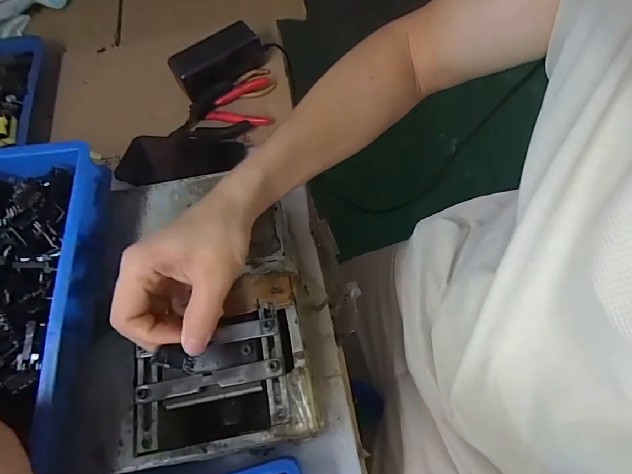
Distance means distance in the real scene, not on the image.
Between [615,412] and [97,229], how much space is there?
0.410 m

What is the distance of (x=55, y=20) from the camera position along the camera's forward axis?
2.288ft

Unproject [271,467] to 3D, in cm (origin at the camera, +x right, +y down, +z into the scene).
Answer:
(-3.8, 19.5, 32.9)

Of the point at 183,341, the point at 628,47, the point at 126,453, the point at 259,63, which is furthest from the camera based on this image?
the point at 259,63

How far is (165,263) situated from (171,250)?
1.1cm

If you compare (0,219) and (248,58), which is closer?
(0,219)

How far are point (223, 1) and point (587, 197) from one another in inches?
40.23

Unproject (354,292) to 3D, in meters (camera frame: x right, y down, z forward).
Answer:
(0.043, 0.061, 0.432)

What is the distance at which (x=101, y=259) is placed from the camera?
0.339 meters

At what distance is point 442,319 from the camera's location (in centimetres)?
40.5

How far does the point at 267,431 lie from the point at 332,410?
9.6 cm

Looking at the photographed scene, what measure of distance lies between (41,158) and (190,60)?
285mm

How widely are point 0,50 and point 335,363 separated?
67.5 centimetres

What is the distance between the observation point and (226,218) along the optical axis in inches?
11.36

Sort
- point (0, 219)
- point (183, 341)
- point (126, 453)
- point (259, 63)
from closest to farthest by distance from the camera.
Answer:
point (183, 341)
point (126, 453)
point (0, 219)
point (259, 63)

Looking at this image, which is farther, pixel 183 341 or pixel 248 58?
pixel 248 58

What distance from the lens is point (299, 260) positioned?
454 mm

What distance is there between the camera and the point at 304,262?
457 millimetres

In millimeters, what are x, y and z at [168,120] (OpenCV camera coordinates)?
(-226, -177, 596)

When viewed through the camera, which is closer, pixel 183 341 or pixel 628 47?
pixel 628 47

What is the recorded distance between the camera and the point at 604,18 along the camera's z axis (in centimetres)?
21.8

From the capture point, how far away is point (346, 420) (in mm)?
383

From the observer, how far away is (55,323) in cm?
28.8
